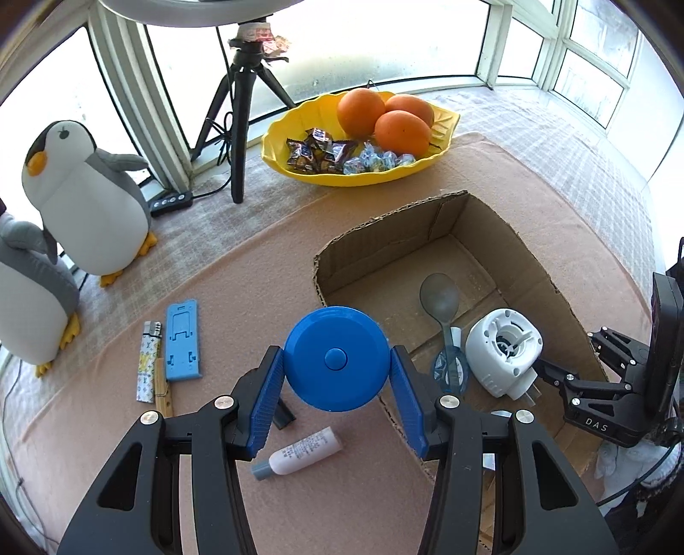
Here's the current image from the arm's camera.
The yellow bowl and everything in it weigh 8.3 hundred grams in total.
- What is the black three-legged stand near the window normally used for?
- It is used to hold something up steadily, such as a camera or a light.
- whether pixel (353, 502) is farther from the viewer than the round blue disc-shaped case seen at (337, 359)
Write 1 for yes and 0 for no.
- 1
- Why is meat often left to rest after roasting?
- Resting lets the juices settle back through the meat so that fewer run out when it is cut.
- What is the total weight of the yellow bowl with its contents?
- 8.3 hundred grams
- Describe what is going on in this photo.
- A gripper with two dark jaws holds a round blue object above a surface covered with a pinkish-brown cloth, next to an open cardboard box with a few items in it. Behind it are a yellow bowl of orange fruit and wrapped sweets, a black tripod and two plush penguins near large windows. Another dark robotic device is at the right edge.
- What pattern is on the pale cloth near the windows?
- A checked pattern
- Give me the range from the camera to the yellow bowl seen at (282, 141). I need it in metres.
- roughly 0.303 m
